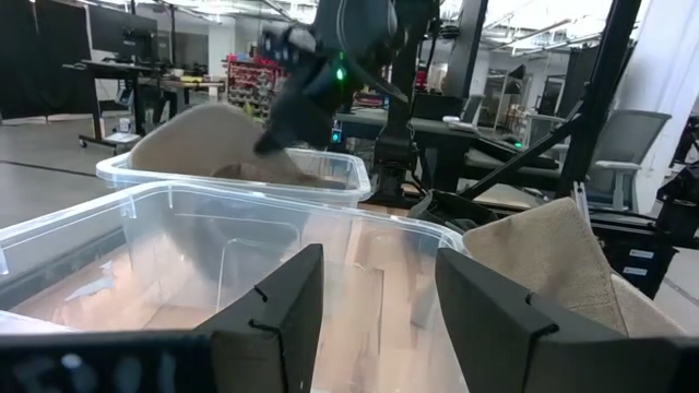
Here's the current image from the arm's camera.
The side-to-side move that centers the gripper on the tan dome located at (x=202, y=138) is 18.2 centimetres left.
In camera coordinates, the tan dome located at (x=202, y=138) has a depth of 40.2 centimetres.
